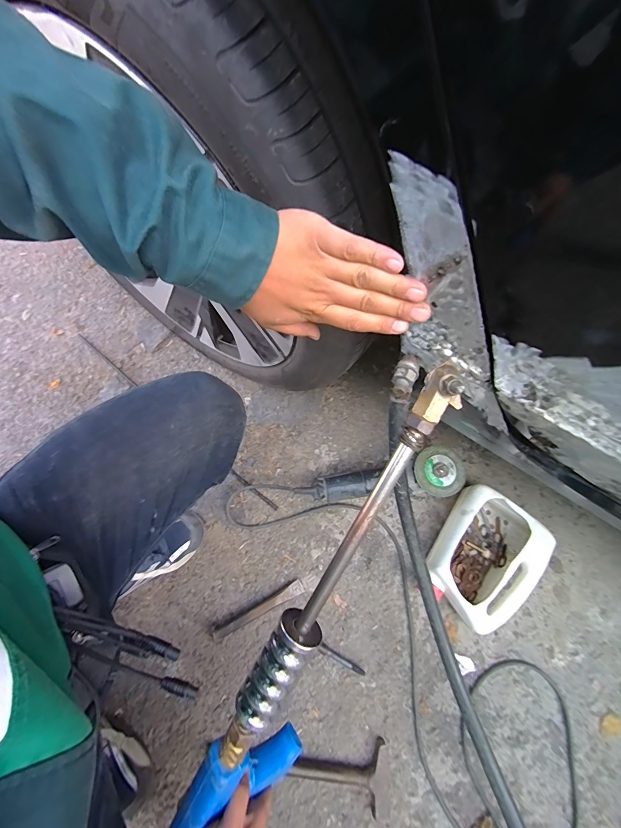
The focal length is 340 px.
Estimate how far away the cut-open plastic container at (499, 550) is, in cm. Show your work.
Endpoints: (522, 508), (454, 610)
Real span ≈ 22.8 cm
Apparent span = √((522 − 454)² + (610 − 508)²) = 123 px
Distance = focal length × real span ÷ apparent span = 340 × 22.8 ÷ 123 = 63.0 cm
